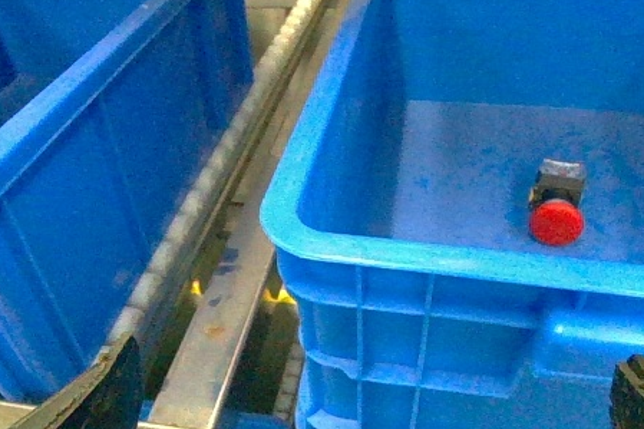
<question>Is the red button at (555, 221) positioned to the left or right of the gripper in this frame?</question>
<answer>Should be right.</answer>
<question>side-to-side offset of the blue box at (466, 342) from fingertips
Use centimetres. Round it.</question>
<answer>Something like 5 centimetres to the right.</answer>
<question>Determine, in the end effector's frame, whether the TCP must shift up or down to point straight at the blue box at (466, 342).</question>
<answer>In the gripper frame, pointing straight at the blue box at (466, 342) requires the gripper to move down.</answer>
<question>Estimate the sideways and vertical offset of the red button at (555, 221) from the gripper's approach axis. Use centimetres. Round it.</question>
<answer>Go 17 centimetres to the right and 14 centimetres down.</answer>
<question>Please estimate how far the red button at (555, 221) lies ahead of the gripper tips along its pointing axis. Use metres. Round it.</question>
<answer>Something like 0.32 metres.</answer>
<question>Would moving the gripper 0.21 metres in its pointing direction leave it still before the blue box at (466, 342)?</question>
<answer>No</answer>
